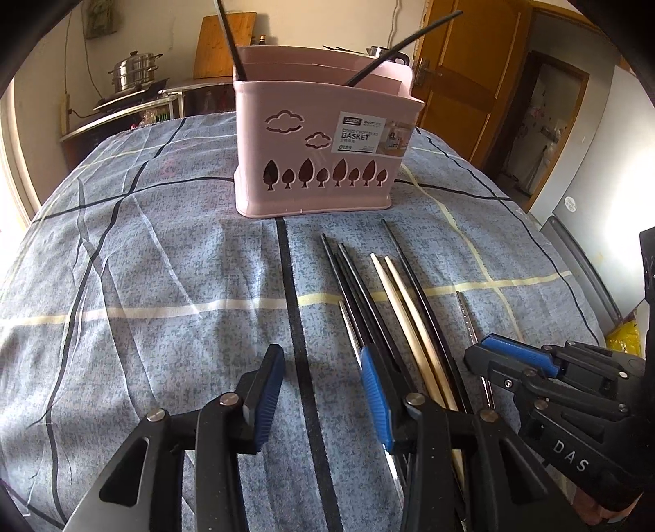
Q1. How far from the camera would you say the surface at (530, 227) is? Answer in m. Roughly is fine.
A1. It's 0.28 m away.

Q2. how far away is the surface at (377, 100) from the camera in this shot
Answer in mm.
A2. 142 mm, roughly.

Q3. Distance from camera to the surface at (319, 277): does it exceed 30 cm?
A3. No

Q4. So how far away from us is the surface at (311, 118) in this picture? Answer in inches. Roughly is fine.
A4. The depth is 6 in.

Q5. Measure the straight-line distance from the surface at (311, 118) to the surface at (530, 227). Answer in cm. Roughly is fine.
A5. Straight line: 34 cm.

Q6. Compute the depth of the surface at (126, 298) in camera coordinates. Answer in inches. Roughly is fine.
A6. It's 5 in away.

